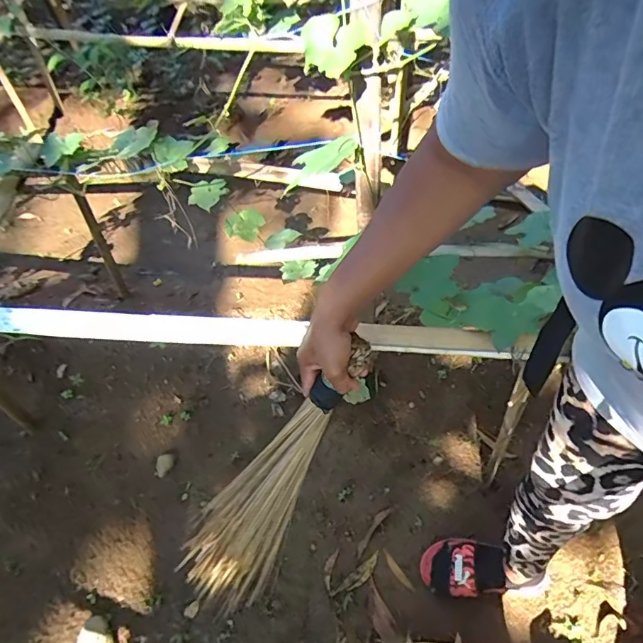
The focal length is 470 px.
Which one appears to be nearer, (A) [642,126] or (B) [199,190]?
(A) [642,126]

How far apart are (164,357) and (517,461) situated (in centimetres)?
101.1

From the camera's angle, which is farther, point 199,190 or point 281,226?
point 281,226

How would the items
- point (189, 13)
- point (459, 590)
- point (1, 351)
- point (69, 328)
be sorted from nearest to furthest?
point (69, 328), point (459, 590), point (1, 351), point (189, 13)

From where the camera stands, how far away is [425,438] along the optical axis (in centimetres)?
119.9

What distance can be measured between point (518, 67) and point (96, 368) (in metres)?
1.406

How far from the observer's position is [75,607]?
102.9cm

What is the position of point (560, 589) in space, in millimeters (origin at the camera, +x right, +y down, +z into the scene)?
(517, 580, 1007)

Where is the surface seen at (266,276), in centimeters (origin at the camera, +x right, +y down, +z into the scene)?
(-18.5, -15.1, 159.6)

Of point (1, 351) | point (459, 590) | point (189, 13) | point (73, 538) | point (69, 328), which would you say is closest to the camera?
point (69, 328)

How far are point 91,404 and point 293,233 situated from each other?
73.9 centimetres

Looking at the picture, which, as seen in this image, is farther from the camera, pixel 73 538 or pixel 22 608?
pixel 73 538

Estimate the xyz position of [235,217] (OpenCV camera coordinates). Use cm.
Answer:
(-23.5, -28.3, 128.2)

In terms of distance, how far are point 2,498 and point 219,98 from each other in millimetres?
1888

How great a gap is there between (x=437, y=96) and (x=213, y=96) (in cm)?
104.5

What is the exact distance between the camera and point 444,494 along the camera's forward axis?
1118 mm

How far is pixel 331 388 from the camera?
0.616 metres

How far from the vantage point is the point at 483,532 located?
1.068 m

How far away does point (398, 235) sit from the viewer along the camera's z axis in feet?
1.586

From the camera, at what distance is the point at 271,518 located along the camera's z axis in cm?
75.0

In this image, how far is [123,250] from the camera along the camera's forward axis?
1783 mm

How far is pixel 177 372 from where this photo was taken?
139.8 cm

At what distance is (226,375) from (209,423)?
0.170m
